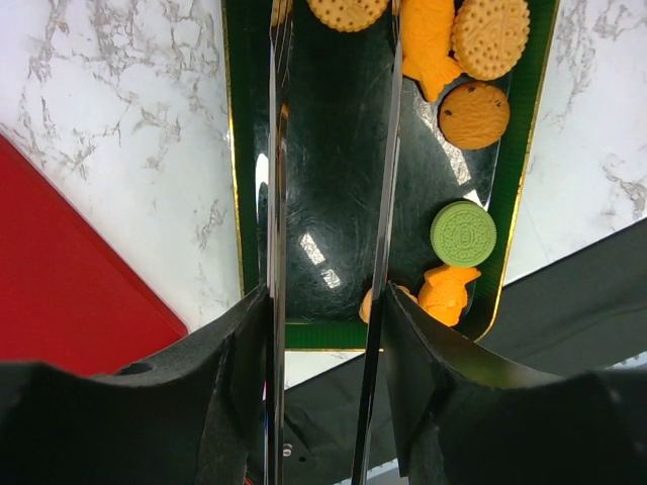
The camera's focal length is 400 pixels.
1. How much reach is still needed along the approach axis to get level with the tray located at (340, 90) in centimetres? Just the number.
14.8
2. Which side of the fingers is the green cookie on, and how far over in centimetres? Just the number. Count right as positive.
9.2
3. how far till the fingertips are even with the green cookie
I need it in centimetres. Just the number.
9.6
